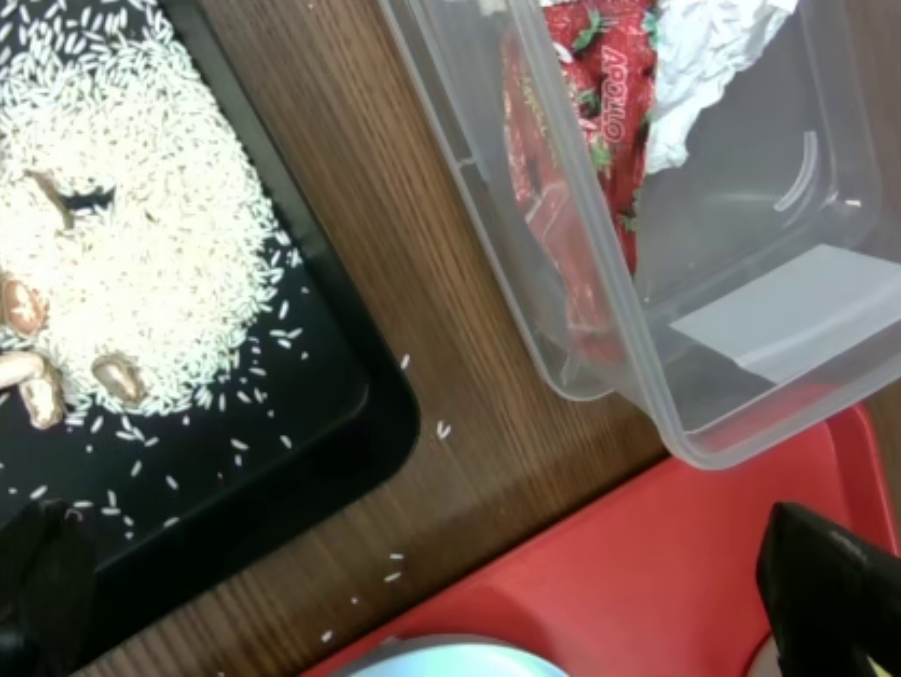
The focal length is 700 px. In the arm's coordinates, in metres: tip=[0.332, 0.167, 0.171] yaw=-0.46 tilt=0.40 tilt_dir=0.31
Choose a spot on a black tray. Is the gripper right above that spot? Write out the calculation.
Black tray: at (341, 399)
Spot straight below the gripper: (285, 295)
Gap right in the picture: about 0.022 m
Gap up in the picture: about -0.044 m
Picture right, in the arm's axes = (cos(yaw), sin(yaw)) = (cos(-0.46), sin(-0.46)) = (0.896, -0.444)
Picture up, in the arm's axes = (-sin(yaw), cos(yaw)) = (0.444, 0.896)
Move = gap right * picture right + gap up * picture up = 0.022 * (0.896, -0.444) + (-0.044) * (0.444, 0.896) = (0.000, -0.049) m
Goal = tip + move = (0.332, 0.167) + (0.000, -0.049) = (0.332, 0.118) m
Distance to move = sqrt(0.000^2 + (-0.049)^2) = 0.049 m
Lined up (within 0.02 m)? 0.049 >= 0.02, so no
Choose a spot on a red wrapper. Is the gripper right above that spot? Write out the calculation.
Red wrapper: at (600, 26)
Spot straight below the gripper: (285, 295)
Gap right in the picture: about 0.110 m
Gap up in the picture: about 0.099 m
Picture right, in the arm's axes = (cos(yaw), sin(yaw)) = (cos(-0.46), sin(-0.46)) = (0.896, -0.444)
Picture up, in the arm's axes = (-sin(yaw), cos(yaw)) = (0.444, 0.896)
Move = gap right * picture right + gap up * picture up = 0.110 * (0.896, -0.444) + 0.099 * (0.444, 0.896) = (0.143, 0.040) m
Goal = tip + move = (0.332, 0.167) + (0.143, 0.040) = (0.475, 0.207) m
Distance to move = sqrt(0.143^2 + 0.040^2) = 0.148 m
Lined up (within 0.02 m)? 0.148 >= 0.02, so no
